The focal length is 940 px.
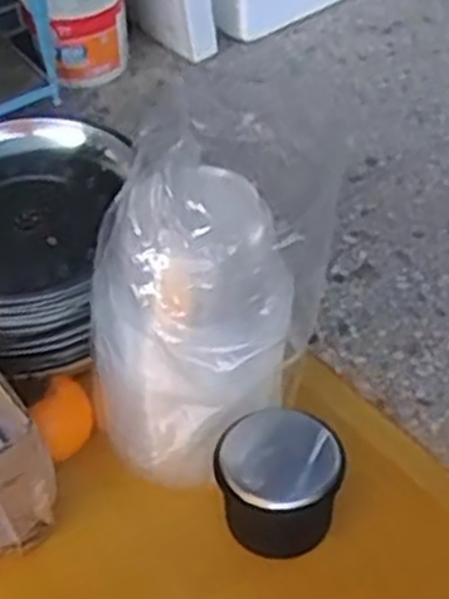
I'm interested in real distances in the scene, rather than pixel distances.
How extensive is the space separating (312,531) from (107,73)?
1789 millimetres

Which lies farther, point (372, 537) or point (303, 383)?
point (303, 383)

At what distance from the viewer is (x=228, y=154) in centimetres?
194.2

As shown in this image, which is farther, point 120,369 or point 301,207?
point 301,207

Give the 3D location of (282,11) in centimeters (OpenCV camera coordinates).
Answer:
(13.5, -67.1, 229.6)

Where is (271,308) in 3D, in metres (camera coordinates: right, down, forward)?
(0.025, 0.006, 0.503)

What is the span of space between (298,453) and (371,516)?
0.184ft

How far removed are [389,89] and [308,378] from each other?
5.334 feet

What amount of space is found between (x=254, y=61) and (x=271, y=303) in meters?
1.764

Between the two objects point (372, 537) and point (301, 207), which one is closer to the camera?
point (372, 537)

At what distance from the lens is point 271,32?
228.0 cm

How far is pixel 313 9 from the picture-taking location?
2.321 metres

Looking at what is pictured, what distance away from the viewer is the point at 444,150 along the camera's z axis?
1.932 meters

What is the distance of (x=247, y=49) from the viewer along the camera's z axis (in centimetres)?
222.2

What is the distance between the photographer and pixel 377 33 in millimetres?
2263

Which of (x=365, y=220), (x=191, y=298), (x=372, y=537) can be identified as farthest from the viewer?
(x=365, y=220)

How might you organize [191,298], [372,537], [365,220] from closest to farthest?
[191,298] → [372,537] → [365,220]

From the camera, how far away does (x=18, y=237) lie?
656 millimetres

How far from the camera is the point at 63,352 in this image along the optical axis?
0.616m

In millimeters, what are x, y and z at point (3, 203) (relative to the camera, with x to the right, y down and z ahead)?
(-161, -69, 687)

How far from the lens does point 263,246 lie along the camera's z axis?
20.41 inches

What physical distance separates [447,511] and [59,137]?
0.384 meters

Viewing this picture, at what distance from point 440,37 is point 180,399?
1.925 metres
